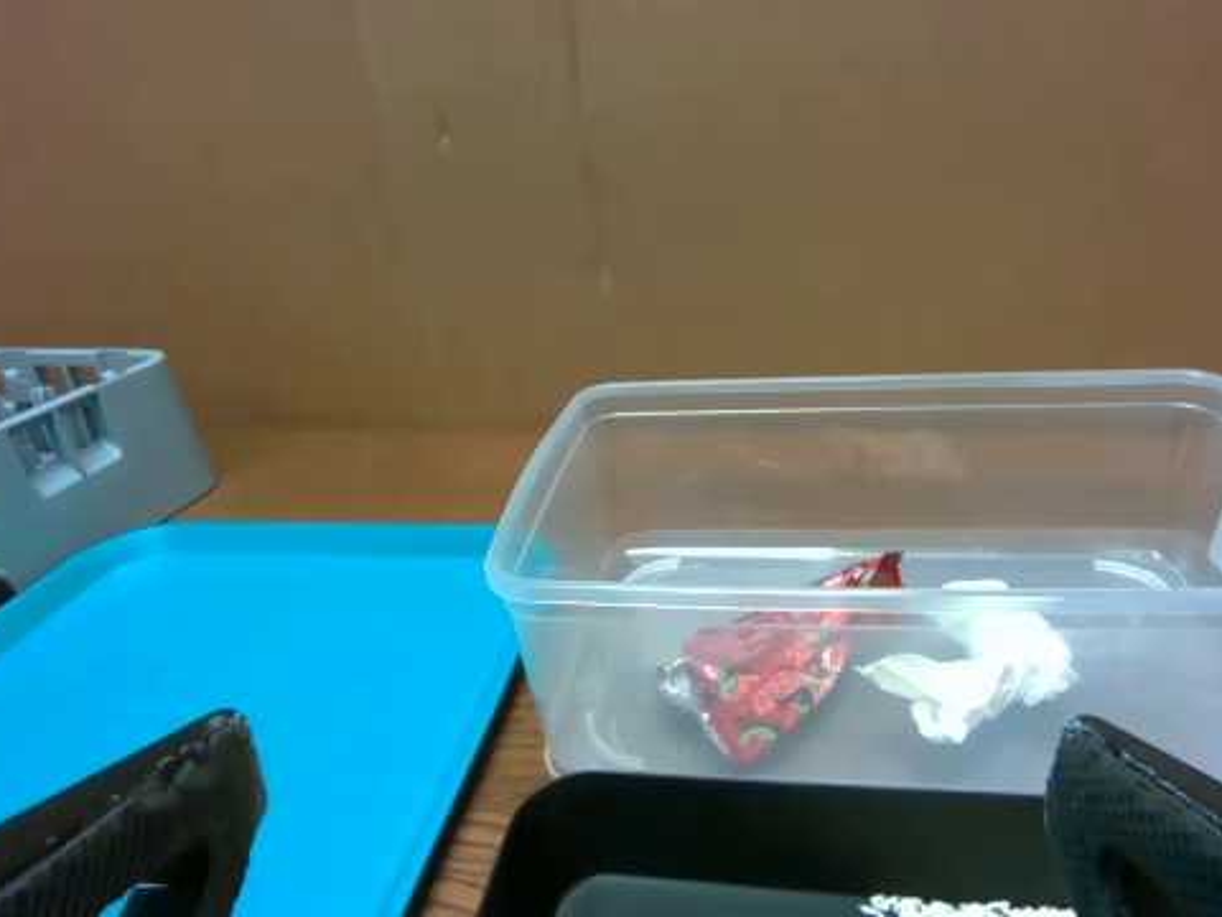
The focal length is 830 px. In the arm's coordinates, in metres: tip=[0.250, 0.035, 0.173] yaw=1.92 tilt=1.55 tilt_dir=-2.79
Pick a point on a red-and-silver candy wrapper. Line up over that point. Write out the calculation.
Red-and-silver candy wrapper: at (749, 678)
Where the gripper would land: below the image
Error right in the image ≈ 0.025 m
Error up in the image ≈ 0.150 m
Image right, in the arm's axes = (cos(yaw), sin(yaw)) = (cos(1.92), sin(1.92)) = (-0.342, 0.940)
Image up, in the arm's axes = (-sin(yaw), cos(yaw)) = (-0.940, -0.342)
Move = error right × image right + error up × image up = 0.025 × (-0.342, 0.940) + 0.150 × (-0.940, -0.342) = (-0.150, -0.028) m
Goal = tip + move = (0.250, 0.035) + (-0.150, -0.028) = (0.100, 0.007) m
Distance to move = √((-0.150)² + (-0.028)²) = 0.153 m
Lined up to begin with (within 0.02 m)? 0.153 ≥ 0.02, so no
